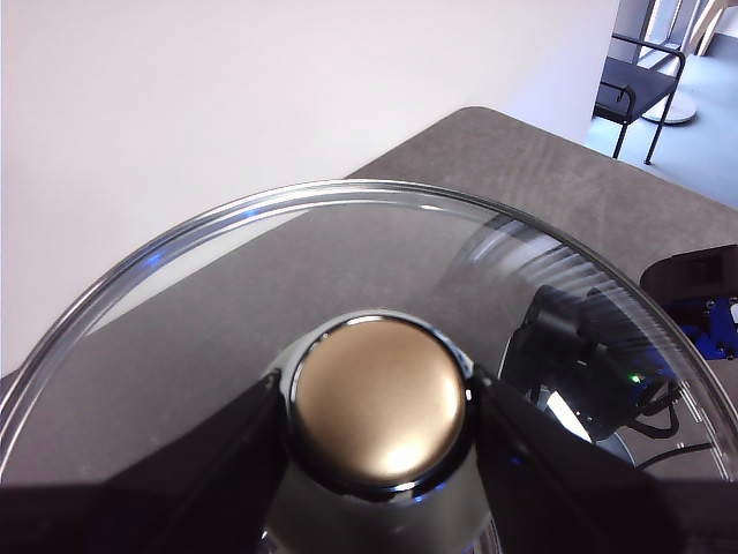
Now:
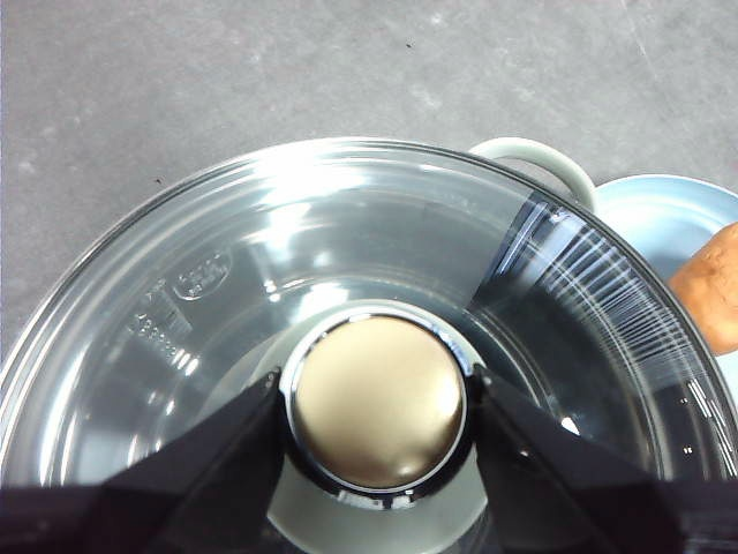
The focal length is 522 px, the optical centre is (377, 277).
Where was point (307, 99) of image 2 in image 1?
hidden
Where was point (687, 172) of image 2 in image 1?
hidden
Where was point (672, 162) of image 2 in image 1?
hidden
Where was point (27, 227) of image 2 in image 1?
hidden
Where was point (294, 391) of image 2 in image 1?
moved
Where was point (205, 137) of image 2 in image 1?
hidden
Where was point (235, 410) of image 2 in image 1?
on the gripper
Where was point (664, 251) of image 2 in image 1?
hidden
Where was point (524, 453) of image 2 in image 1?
on the gripper
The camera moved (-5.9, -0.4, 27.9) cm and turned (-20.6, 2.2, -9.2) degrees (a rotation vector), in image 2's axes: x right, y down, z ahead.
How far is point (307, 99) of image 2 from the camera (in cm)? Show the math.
Same point in image 1: hidden, so can't triangulate
Estimated depth ≈ 40.0 cm
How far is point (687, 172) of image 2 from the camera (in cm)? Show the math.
Same point in image 1: hidden, so can't triangulate
Estimated depth ≈ 39.7 cm
